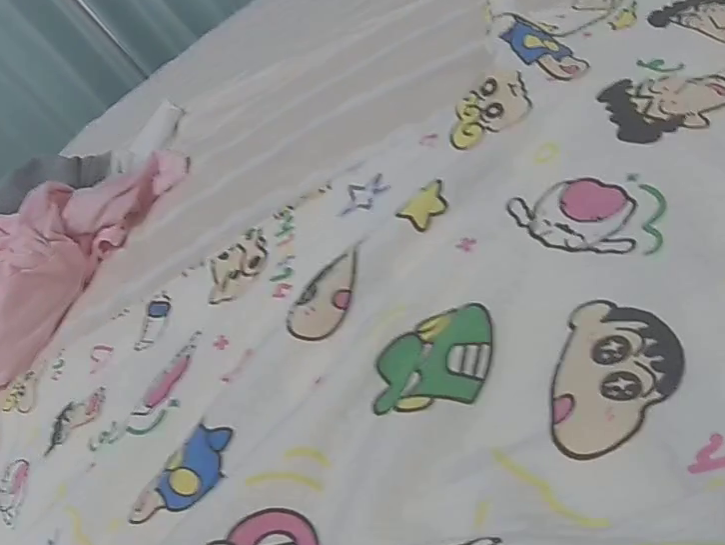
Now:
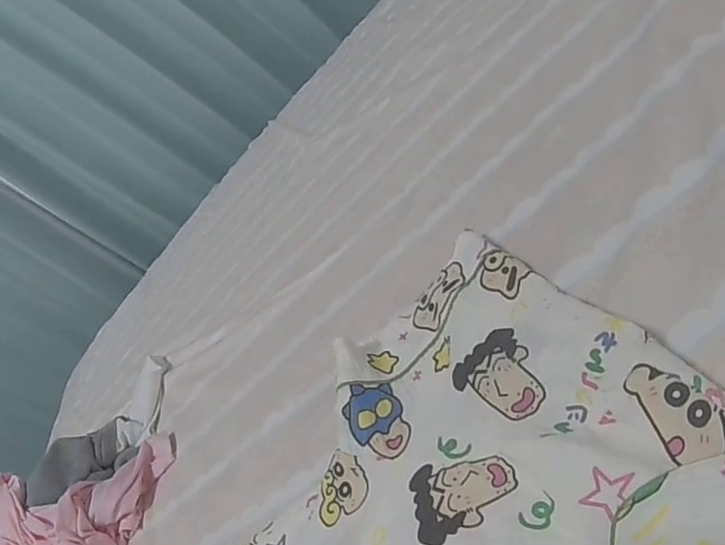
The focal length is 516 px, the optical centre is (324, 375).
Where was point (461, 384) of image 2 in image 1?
[662, 23]
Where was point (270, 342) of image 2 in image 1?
[349, 56]
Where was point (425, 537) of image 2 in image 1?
[630, 136]
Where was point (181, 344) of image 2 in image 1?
[206, 97]
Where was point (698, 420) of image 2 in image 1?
out of view
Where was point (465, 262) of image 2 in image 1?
out of view
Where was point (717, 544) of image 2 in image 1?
out of view
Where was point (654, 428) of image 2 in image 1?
out of view
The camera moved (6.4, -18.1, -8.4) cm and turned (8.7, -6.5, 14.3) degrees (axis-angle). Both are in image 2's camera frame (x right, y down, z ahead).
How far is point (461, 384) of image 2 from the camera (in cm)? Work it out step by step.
Match in image 1: (662, 23)
Lens distortion: too large to triangulate
Depth ≈ 28.5 cm
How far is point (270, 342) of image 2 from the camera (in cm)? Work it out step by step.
Match in image 1: (349, 56)
Lens distortion: too large to triangulate
Depth ≈ 52.5 cm
